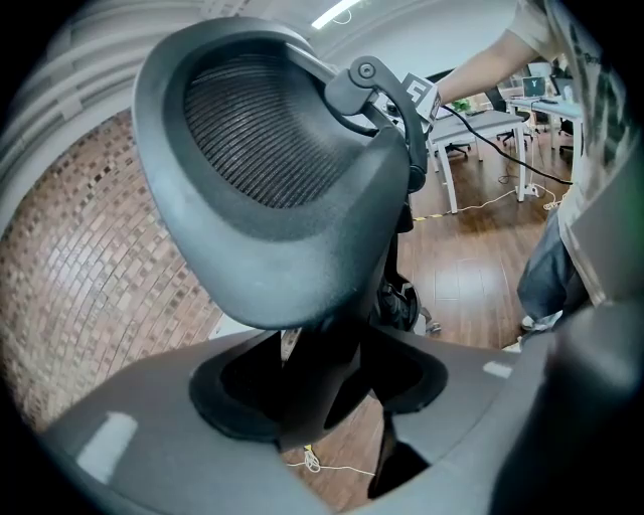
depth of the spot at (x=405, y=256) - 1.29 m.
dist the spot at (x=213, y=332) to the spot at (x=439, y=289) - 1.55 m.
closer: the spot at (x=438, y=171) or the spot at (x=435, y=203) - The spot at (x=435, y=203).
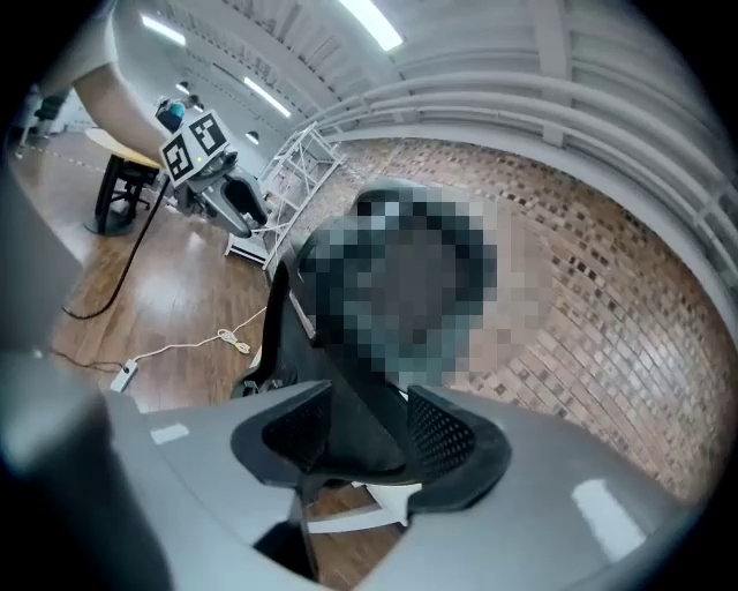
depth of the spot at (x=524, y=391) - 0.59 m.
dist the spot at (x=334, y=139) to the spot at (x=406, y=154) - 2.20 m.
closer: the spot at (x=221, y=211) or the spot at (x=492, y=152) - The spot at (x=221, y=211).
